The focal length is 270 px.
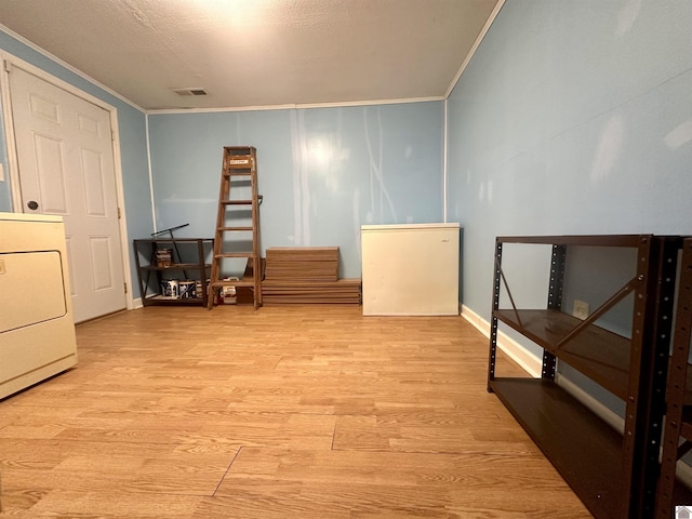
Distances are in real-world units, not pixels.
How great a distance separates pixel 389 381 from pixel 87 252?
9.65ft

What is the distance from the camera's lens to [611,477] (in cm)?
76

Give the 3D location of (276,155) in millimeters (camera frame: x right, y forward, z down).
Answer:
(-803, 3121, -1201)

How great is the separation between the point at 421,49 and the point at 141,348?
9.91 feet

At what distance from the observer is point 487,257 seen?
2006 mm

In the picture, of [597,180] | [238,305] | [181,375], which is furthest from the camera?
[238,305]

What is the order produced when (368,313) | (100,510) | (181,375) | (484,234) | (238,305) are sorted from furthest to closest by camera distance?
(238,305)
(368,313)
(484,234)
(181,375)
(100,510)

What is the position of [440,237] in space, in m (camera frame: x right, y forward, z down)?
(0.84, 2.41, -0.20)

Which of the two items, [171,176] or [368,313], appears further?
[171,176]

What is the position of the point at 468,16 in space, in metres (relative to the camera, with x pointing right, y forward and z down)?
(0.81, 1.80, -1.61)

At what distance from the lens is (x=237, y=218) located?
10.6ft

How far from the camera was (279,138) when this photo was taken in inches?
122

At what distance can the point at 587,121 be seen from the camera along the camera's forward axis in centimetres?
106

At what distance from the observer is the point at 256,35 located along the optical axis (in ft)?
6.35

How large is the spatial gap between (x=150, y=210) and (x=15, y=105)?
1.34 meters

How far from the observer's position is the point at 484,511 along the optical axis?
2.38 ft

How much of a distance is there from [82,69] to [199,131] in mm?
992

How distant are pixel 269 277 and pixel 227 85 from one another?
194 cm

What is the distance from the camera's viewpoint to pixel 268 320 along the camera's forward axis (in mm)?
2449

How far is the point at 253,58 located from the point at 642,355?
2820mm

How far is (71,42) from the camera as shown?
6.62 ft

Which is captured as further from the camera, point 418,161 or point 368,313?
point 418,161
